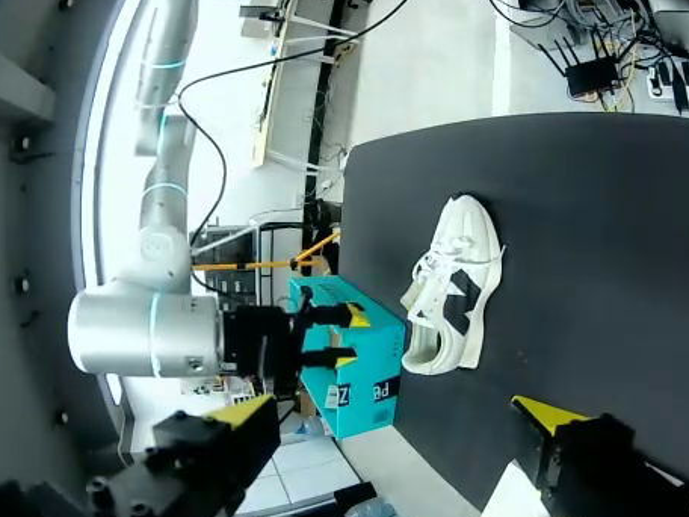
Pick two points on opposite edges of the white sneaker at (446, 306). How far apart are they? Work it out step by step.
Actual size ~ 27.8 cm
Edges: (429, 374), (475, 198)
Size in the image = sqrt((475 - 429)**2 + (374 - 198)**2) = 182 px
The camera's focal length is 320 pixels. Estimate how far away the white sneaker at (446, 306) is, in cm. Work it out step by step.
Distance from the camera = focal length * actual size / size in the image = 320 * 27.8 / 182 = 48.9 cm
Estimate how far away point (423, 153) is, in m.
0.597
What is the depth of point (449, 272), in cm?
46.2
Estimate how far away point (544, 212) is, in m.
0.386
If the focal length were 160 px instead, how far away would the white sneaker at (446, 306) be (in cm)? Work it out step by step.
Distance from the camera = focal length * actual size / size in the image = 160 * 27.8 / 182 = 24.4 cm
